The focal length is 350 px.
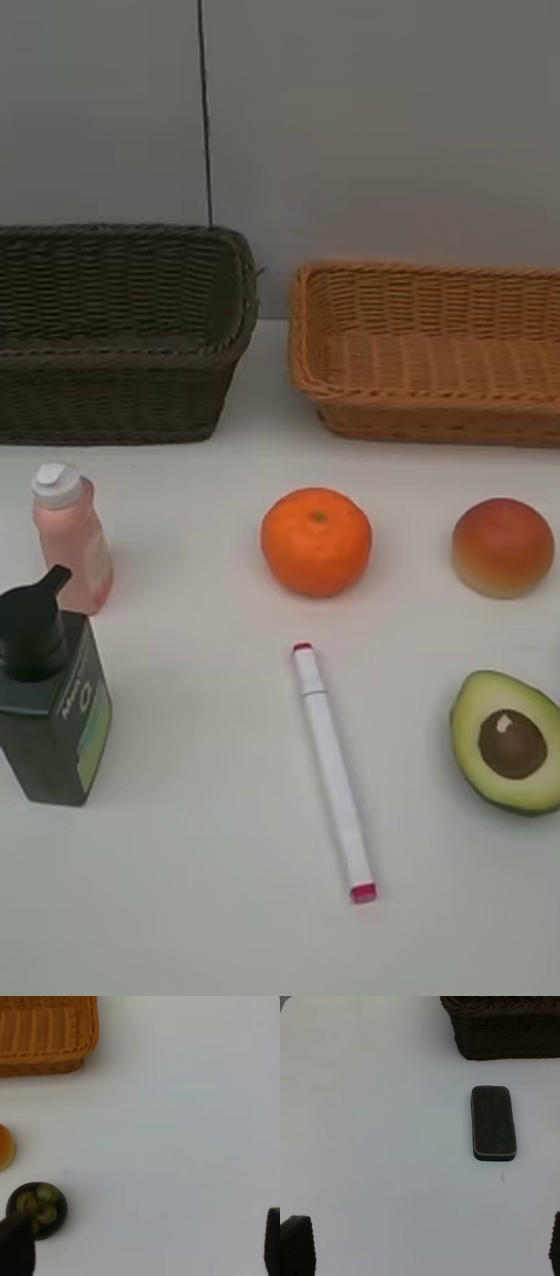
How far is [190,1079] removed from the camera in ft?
1.64

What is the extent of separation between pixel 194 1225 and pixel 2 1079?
12.99 inches

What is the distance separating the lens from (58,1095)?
486mm

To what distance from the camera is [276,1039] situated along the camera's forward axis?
21.04 inches

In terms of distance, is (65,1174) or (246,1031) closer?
(65,1174)

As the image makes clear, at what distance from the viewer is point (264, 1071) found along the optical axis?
50.4 cm

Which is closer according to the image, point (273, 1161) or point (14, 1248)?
point (14, 1248)

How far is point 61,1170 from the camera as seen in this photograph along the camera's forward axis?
42.8 cm

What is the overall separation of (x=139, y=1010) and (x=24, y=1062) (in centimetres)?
22.3

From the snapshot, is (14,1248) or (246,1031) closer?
(14,1248)

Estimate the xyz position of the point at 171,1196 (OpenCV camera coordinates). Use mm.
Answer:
(36, 71, 410)

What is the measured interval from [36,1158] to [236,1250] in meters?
0.26

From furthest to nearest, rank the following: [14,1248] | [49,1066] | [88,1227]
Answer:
1. [49,1066]
2. [88,1227]
3. [14,1248]

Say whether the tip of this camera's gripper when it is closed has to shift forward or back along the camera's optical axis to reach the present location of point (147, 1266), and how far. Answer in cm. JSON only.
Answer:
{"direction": "forward", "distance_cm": 25.3}

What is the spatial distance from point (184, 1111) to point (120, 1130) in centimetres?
9.0

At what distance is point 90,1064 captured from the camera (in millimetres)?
515

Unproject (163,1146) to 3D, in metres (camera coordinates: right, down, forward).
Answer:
(0.029, 0.014, 0.443)

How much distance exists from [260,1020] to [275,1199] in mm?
293

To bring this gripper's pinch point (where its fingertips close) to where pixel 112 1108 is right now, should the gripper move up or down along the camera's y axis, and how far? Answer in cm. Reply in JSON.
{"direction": "up", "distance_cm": 6.9}

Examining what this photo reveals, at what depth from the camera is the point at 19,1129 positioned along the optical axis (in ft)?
1.51

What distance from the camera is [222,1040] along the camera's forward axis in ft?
1.75

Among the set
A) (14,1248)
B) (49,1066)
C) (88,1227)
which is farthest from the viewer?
(49,1066)

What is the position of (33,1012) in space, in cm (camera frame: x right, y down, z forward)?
(-17.0, -19.9, 57.1)

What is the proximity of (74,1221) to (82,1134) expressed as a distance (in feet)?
0.37

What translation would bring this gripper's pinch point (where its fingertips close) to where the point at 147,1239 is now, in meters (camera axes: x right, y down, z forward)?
(0.004, 0.082, 0.266)

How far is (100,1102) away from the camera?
18.88 inches

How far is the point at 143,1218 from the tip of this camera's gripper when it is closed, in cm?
28.5
